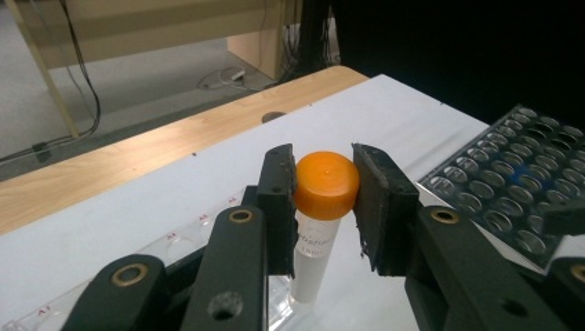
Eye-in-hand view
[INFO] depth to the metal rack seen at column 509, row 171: 27.3 cm.
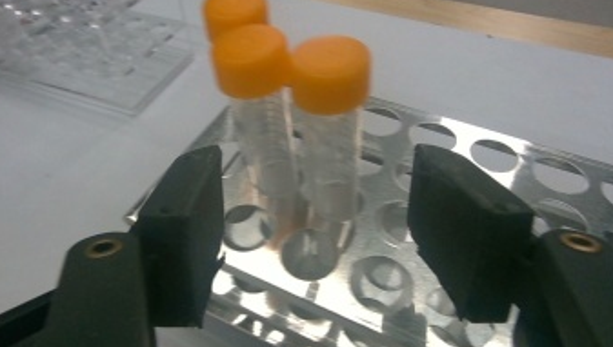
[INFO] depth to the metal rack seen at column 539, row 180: 15.2 cm.
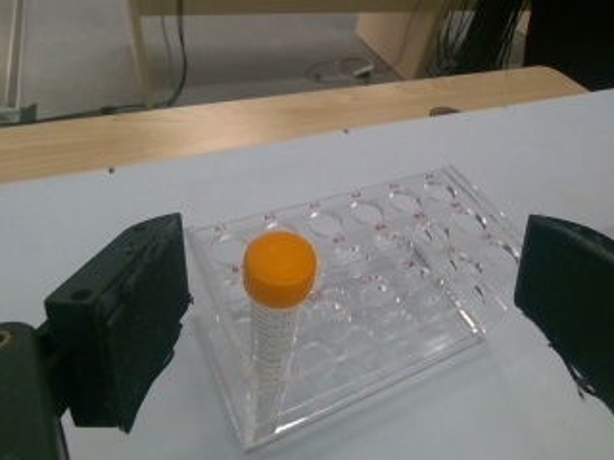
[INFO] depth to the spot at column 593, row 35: 113.3 cm.
